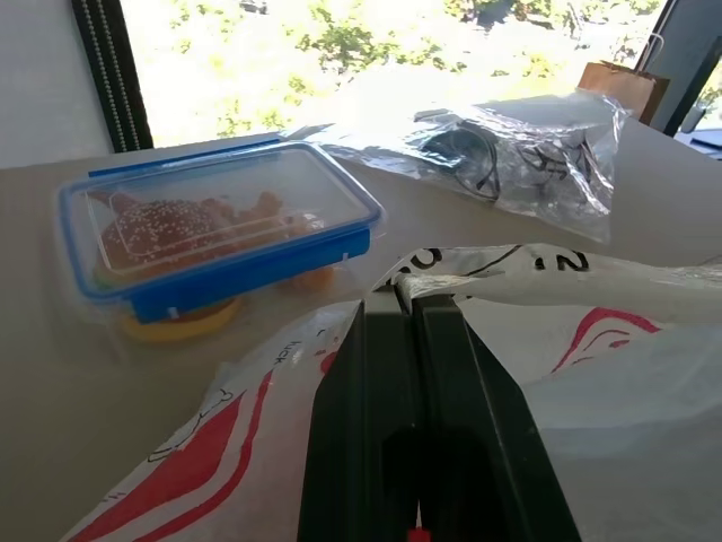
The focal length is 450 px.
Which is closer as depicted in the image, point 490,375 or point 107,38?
point 490,375

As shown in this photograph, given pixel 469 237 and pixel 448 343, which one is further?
pixel 469 237

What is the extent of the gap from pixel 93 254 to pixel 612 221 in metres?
0.475

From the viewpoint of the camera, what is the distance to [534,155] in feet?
1.573

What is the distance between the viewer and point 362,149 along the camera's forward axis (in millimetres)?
519

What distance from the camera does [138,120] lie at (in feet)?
2.830

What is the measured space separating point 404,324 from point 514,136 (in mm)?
491

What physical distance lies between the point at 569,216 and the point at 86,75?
80.6 centimetres

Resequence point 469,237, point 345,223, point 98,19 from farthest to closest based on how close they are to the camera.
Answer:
point 98,19
point 469,237
point 345,223

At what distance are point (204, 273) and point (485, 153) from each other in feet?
1.160

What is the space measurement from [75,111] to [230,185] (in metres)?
0.607

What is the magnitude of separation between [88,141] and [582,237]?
821 mm

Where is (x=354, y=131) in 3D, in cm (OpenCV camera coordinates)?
(-0.8, -17.5, 55.2)

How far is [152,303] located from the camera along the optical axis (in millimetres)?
247

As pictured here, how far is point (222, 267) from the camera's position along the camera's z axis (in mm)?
259

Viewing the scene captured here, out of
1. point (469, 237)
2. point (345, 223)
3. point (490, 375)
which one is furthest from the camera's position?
point (469, 237)

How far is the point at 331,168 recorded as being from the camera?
36.4cm

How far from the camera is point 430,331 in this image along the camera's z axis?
0.243 ft

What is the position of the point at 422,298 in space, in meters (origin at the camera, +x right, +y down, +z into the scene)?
(0.012, 0.005, 0.085)

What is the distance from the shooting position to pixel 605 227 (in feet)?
1.497

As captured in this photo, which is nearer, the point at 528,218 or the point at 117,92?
the point at 528,218

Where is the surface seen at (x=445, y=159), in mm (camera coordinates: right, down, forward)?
(94, -126, 500)

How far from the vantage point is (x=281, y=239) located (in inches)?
11.15
